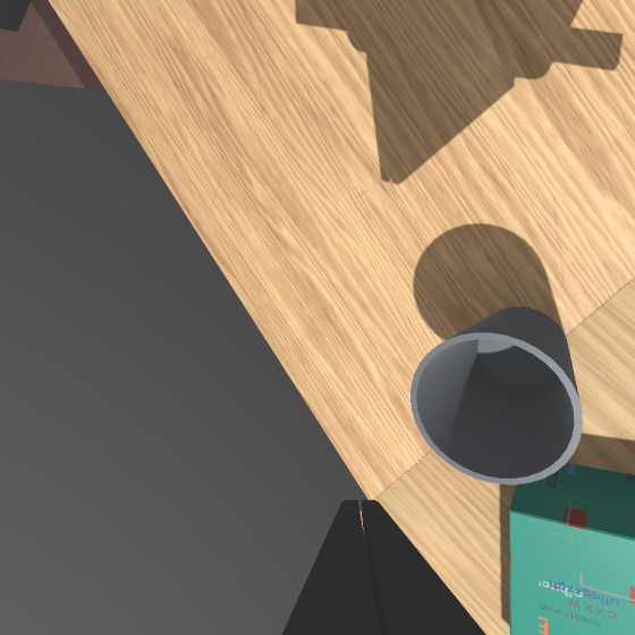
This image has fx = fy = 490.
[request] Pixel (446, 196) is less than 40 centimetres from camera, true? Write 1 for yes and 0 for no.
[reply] 1
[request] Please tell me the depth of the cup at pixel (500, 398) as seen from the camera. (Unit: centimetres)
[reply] ~27.1 centimetres.
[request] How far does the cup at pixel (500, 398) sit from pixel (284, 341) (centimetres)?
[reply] ~15.7 centimetres.
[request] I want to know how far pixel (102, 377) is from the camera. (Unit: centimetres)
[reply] ~62.2 centimetres.
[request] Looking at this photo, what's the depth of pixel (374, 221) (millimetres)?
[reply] ~299 millimetres.
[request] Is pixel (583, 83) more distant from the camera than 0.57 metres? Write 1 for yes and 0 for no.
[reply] 0
